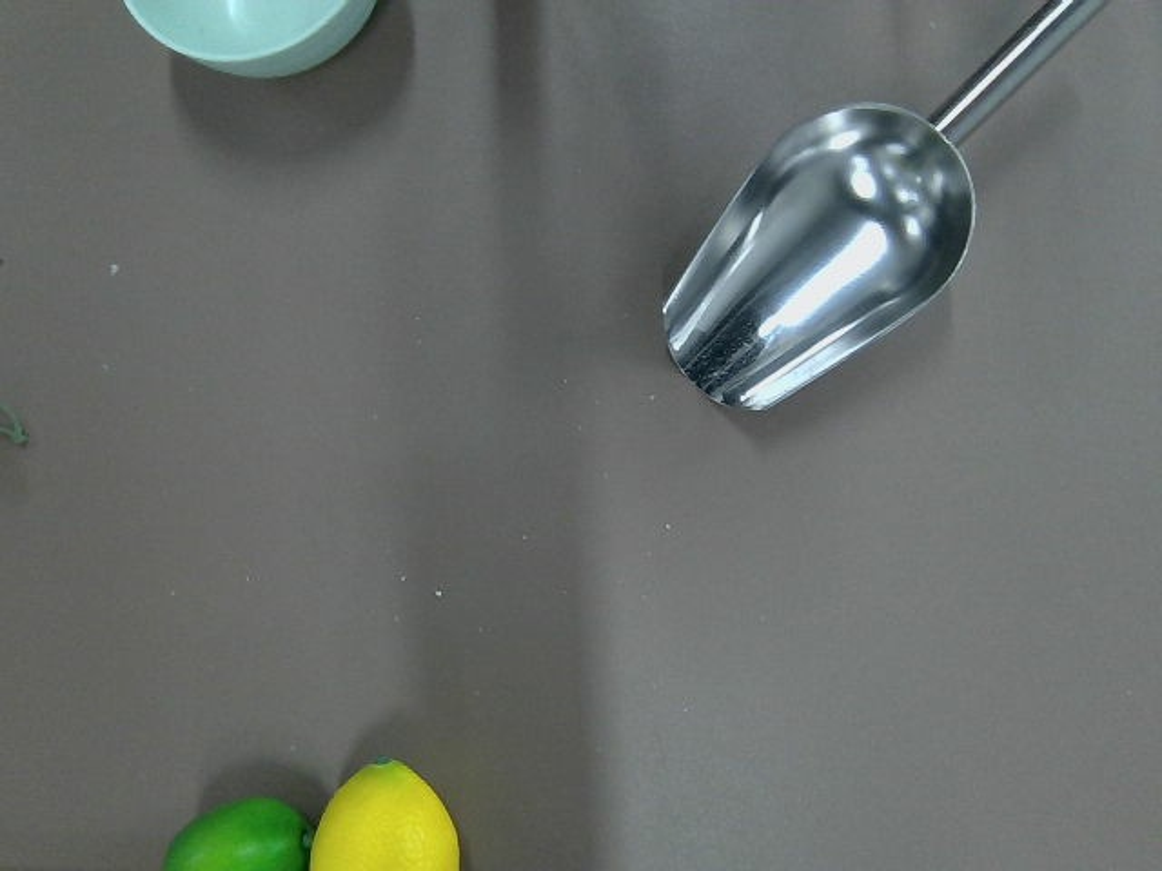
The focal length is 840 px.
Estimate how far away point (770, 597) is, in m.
0.396
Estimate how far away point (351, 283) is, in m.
0.431
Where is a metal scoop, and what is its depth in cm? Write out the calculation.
Location: (845, 231)
Opposite edges: (809, 121), (966, 245)
Span in the image = √((966 − 809)² + (245 − 121)²) = 200 px
Real span ≈ 8.8 cm
Distance = focal length × real span ÷ span in the image = 840 × 8.8 ÷ 200 = 37.0 cm
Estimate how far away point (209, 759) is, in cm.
42.4
